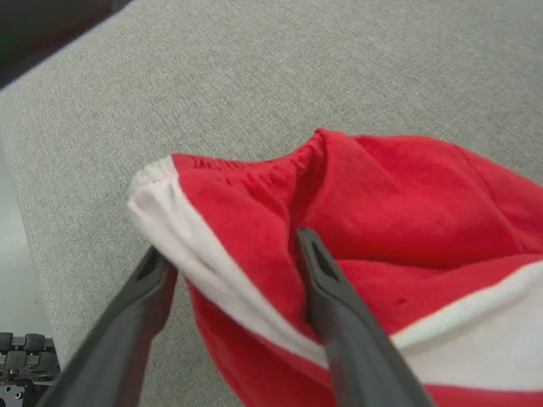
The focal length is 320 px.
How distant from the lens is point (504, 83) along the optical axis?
0.678 feet

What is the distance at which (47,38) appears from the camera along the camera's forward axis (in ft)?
0.250

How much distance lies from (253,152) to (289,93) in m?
0.053

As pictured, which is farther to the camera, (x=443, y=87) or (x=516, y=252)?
(x=443, y=87)

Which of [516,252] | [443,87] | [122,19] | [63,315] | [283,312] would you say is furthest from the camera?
[122,19]

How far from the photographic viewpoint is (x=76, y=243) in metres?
0.207

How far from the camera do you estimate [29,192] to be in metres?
0.239

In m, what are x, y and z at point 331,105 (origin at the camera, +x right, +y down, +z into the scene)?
(0.038, -0.062, 0.213)

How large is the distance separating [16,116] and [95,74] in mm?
89

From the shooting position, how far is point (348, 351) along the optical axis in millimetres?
72

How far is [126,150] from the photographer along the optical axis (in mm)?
235

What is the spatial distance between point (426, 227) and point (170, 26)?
0.975ft

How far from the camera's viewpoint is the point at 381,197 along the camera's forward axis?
0.474 ft

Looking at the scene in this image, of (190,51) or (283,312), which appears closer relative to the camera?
(283,312)

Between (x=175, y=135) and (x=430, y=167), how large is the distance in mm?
164

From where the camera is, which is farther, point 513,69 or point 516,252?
point 513,69

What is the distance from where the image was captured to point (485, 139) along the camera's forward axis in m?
0.184

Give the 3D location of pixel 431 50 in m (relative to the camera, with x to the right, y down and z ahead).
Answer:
(0.108, -0.104, 0.232)

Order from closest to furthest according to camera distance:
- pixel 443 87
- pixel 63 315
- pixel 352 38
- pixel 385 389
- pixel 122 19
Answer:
pixel 385 389, pixel 63 315, pixel 443 87, pixel 352 38, pixel 122 19

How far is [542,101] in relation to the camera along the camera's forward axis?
196 millimetres

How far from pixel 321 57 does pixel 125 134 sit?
15.7 centimetres

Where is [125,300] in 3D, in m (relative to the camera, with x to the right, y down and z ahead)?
(-0.036, 0.024, 0.076)

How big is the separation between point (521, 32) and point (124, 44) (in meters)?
0.327
